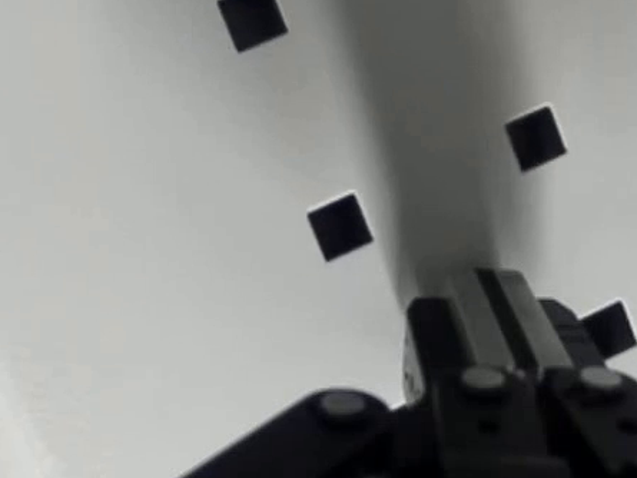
Estimate the distance between the camera and the spot at pixel (0, 460). I need it in millimeters.
184 millimetres

Are the camera and the spot at pixel (65, 143) more than 300 millimetres apart? (Y/N)
N

What's the depth to the spot at pixel (136, 3) in millimeters?
175 millimetres

